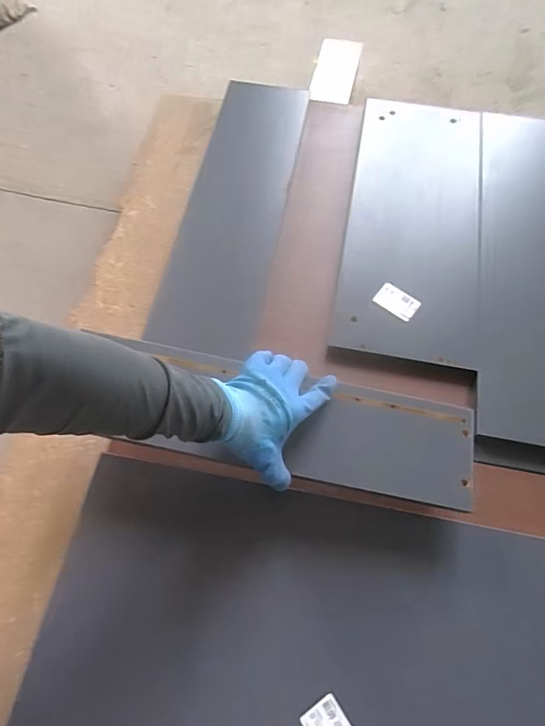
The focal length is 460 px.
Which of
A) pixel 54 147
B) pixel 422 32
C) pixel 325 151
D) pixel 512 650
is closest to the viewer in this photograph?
pixel 512 650

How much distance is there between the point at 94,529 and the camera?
592 millimetres

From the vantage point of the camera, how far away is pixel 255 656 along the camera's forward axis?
592 mm

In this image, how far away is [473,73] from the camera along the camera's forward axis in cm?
111.4

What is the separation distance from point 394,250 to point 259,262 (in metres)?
0.220

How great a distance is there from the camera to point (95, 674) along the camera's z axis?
561 mm

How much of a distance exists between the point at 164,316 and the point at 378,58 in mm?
931

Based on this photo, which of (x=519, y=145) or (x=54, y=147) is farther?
(x=54, y=147)

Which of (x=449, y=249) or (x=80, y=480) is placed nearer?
(x=80, y=480)

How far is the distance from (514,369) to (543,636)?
14.43 inches

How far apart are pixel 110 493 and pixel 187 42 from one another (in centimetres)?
108.5

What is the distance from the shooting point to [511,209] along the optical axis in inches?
32.08

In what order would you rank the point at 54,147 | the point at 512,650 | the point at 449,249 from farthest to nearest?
the point at 54,147, the point at 449,249, the point at 512,650

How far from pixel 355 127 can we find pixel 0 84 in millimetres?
861

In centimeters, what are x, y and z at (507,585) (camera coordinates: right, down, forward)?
(29.6, 27.9, 57.2)

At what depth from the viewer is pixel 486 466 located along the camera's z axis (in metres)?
0.607

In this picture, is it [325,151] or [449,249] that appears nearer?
[449,249]

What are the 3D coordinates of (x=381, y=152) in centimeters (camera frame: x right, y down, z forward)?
(19.6, -38.0, 82.0)

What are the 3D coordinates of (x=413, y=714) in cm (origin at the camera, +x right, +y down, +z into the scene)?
(16.6, 41.3, 53.5)

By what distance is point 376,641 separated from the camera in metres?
0.590

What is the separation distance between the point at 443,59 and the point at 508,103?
0.198 m

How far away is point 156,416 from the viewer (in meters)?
0.365

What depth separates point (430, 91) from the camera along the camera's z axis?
108.2 cm
